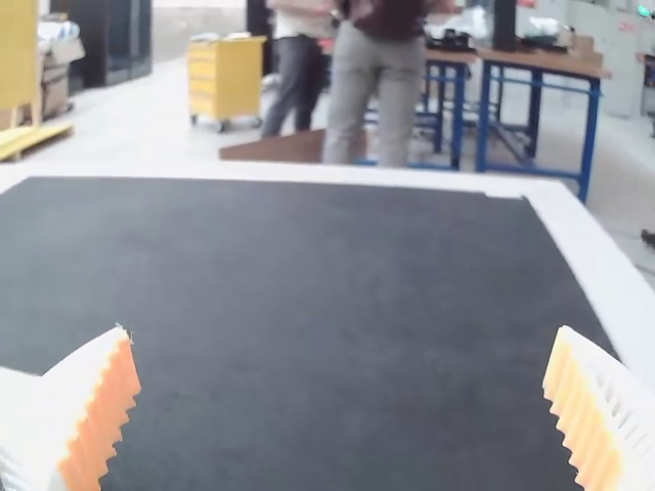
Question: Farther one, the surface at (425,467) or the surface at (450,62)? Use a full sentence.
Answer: When the surface at (425,467) and the surface at (450,62) are compared by camera distance, the farther is the surface at (450,62).

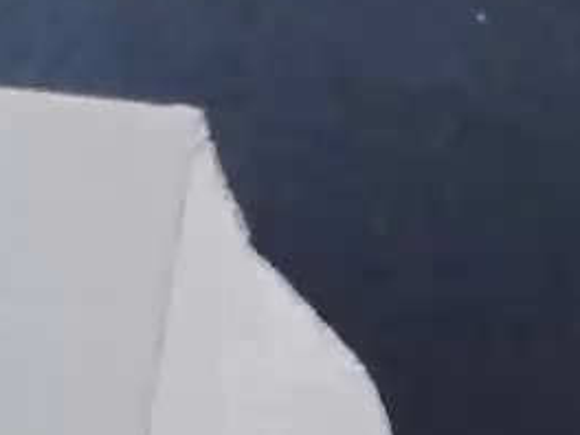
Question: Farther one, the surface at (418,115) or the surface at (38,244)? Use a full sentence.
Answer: When the surface at (418,115) and the surface at (38,244) are compared by camera distance, the farther is the surface at (418,115).

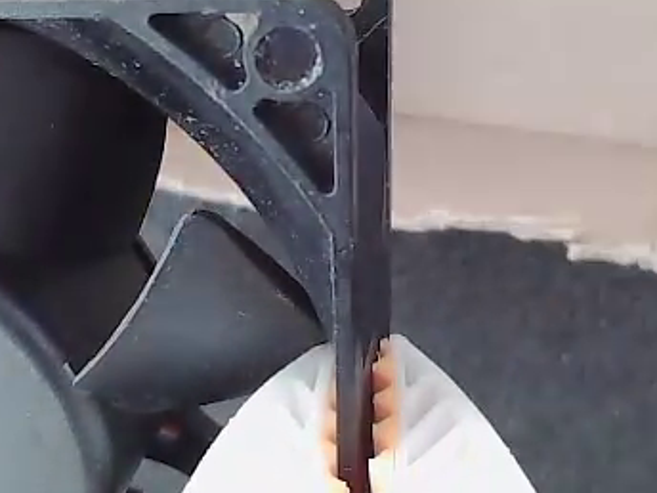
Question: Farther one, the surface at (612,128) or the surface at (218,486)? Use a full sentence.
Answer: When the surface at (612,128) and the surface at (218,486) are compared by camera distance, the farther is the surface at (612,128).

